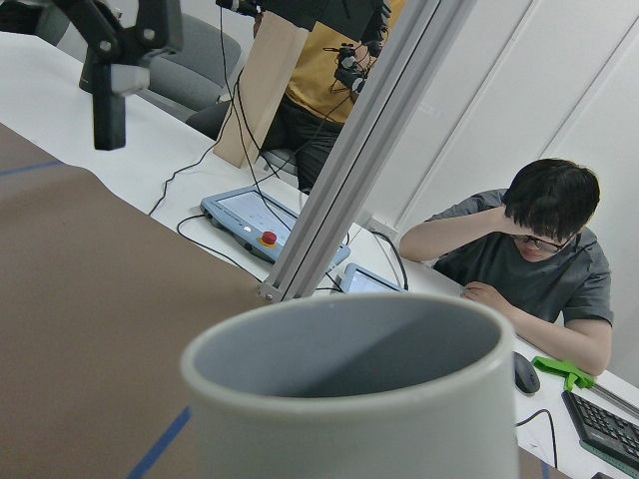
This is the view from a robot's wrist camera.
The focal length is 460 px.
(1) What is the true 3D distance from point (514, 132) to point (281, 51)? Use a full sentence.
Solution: Going straight from point (514, 132) to point (281, 51) covers 152.6 cm.
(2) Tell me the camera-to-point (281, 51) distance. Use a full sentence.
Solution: From the lens, point (281, 51) is about 115.1 cm away.
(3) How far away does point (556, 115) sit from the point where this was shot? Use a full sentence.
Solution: From the lens, point (556, 115) is about 218.6 cm away.
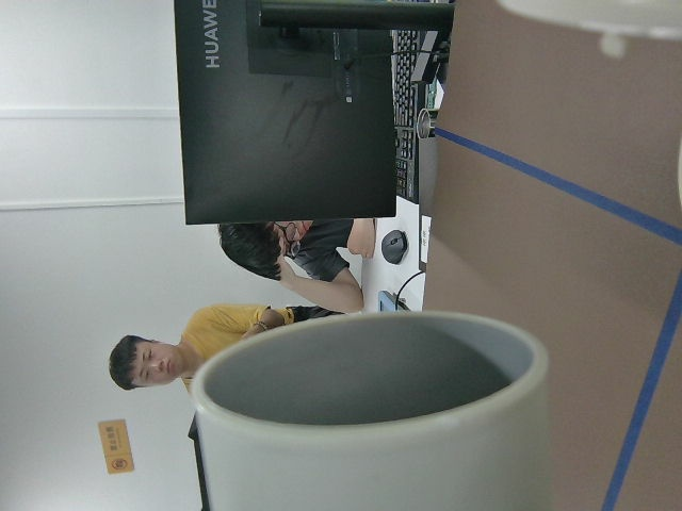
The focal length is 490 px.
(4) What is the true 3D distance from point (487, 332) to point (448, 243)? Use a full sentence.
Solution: Going straight from point (487, 332) to point (448, 243) covers 52.9 cm.
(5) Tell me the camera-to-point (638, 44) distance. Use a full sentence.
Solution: From the lens, point (638, 44) is about 34.7 cm away.
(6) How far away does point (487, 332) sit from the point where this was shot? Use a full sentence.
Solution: From the lens, point (487, 332) is about 15.3 cm away.
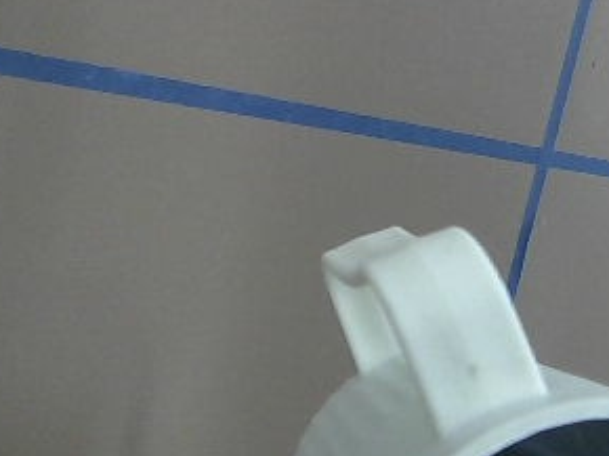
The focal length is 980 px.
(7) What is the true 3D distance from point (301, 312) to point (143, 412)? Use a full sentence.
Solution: Going straight from point (301, 312) to point (143, 412) covers 8.9 cm.
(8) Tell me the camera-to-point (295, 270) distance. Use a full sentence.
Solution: From the lens, point (295, 270) is about 45.8 cm away.
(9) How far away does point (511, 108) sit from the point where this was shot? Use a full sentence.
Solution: From the lens, point (511, 108) is about 52.2 cm away.
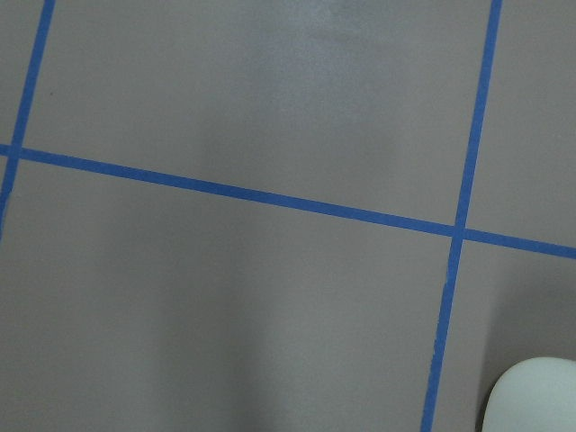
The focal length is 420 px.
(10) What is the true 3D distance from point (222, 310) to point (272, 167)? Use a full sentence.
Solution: Going straight from point (222, 310) to point (272, 167) covers 13.4 cm.
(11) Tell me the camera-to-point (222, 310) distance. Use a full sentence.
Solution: From the lens, point (222, 310) is about 36.7 cm away.
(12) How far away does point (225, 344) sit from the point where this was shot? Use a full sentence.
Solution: From the lens, point (225, 344) is about 36.6 cm away.
